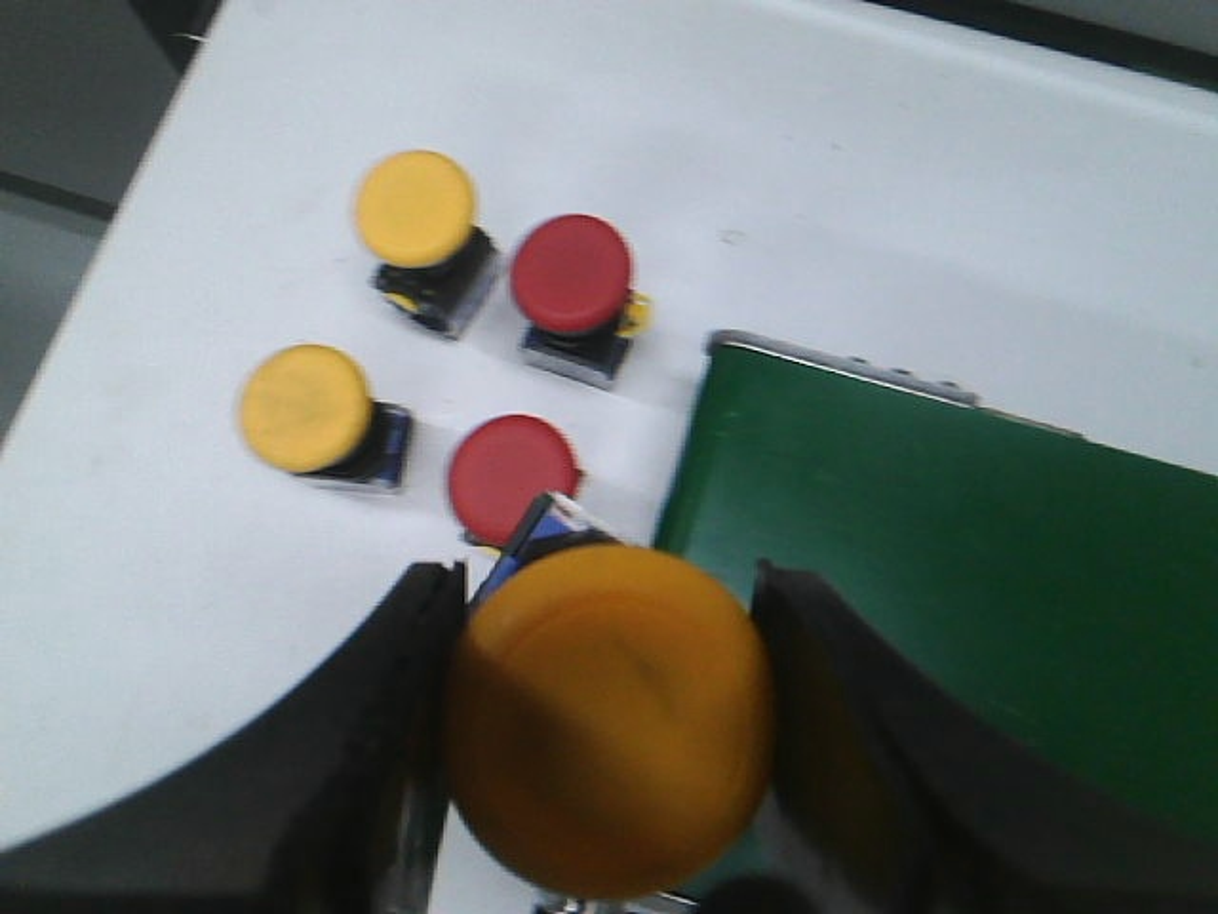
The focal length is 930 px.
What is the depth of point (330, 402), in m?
0.272
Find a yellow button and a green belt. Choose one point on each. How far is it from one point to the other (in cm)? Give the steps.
Yellow button: at (609, 715), depth ≈ 10.0 cm
Green belt: at (952, 574), depth ≈ 26.6 cm
Offset across the image ≈ 9.8 cm
Depth offset = 26.6 − 10.0 = 16.6 cm
Distance = √(offset across the image² + depth offset²) = √(9.8² + 16.6²) = 19.3 cm
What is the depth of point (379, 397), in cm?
35.0
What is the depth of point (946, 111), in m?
0.379
